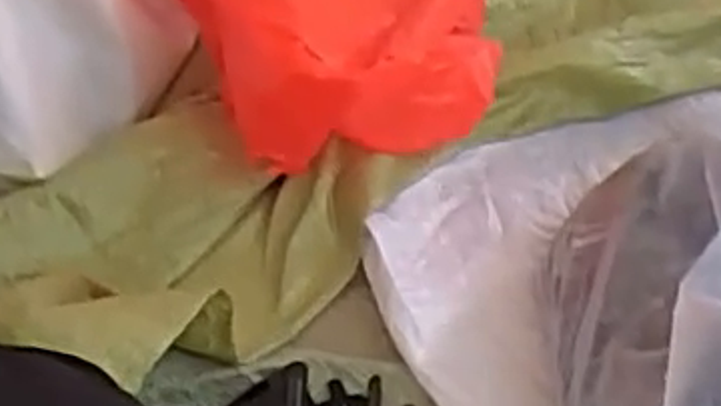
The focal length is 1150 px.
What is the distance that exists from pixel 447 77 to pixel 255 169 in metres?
0.175

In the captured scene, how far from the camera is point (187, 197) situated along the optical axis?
3.022ft

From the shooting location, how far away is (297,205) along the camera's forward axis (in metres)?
0.897

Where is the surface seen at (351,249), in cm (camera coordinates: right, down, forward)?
(-0.7, 3.5, 87.6)

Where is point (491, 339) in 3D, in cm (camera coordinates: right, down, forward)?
(9.4, 9.7, 82.6)

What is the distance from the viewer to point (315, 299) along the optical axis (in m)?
0.874

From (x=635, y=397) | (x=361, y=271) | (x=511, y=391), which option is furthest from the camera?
(x=361, y=271)

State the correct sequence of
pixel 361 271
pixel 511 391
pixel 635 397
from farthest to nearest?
pixel 361 271
pixel 511 391
pixel 635 397

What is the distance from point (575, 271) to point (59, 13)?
0.455 m

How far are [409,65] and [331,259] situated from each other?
165mm

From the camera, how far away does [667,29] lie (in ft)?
3.107

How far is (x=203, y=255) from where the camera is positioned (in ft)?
2.975

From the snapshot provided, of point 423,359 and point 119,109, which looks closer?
point 423,359

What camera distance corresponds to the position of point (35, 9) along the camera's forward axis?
0.901 m

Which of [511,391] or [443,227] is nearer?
[511,391]

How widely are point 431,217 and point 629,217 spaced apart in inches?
7.08

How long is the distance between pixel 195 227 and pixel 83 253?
0.295ft

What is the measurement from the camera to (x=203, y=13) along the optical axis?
951 millimetres

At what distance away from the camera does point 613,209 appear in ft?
2.585

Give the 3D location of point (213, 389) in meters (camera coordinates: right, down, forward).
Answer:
(-0.105, 0.133, 0.830)

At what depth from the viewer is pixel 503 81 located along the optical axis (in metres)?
0.932

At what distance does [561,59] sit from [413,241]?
0.631 feet

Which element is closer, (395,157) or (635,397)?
(635,397)
